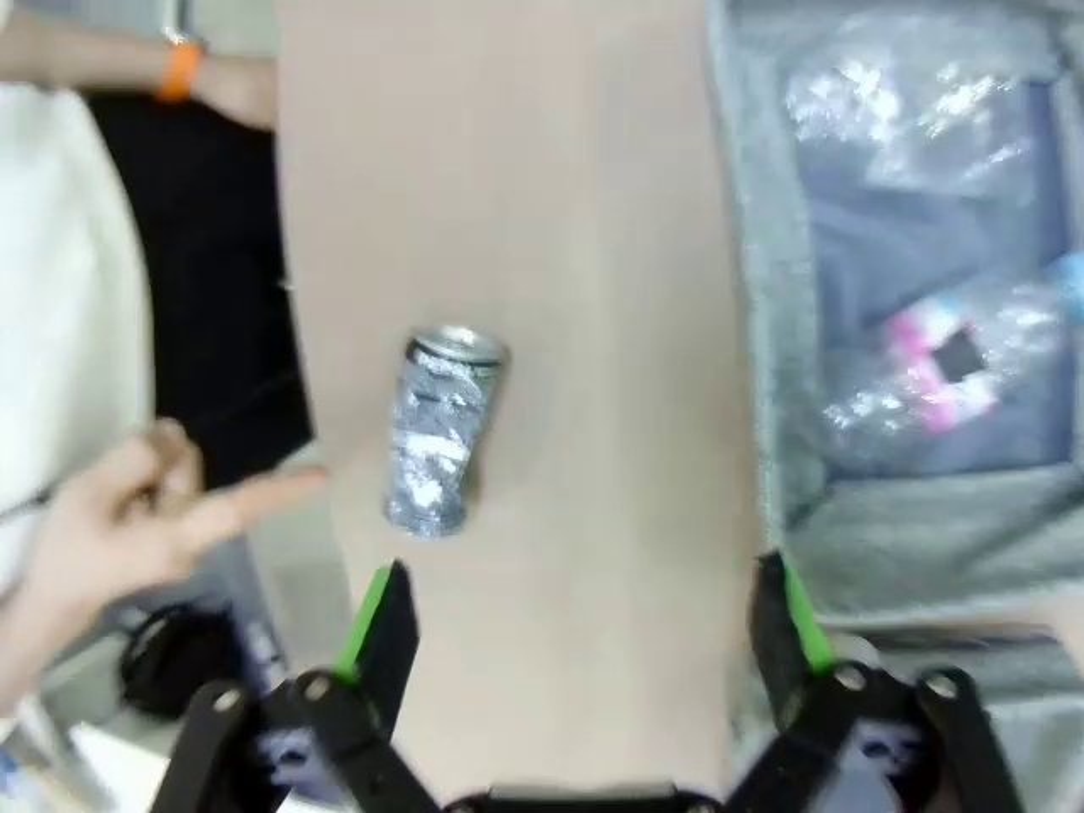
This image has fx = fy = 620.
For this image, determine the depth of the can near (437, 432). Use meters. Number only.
0.316
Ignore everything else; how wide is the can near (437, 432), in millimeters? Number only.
49
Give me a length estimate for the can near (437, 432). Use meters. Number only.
0.119
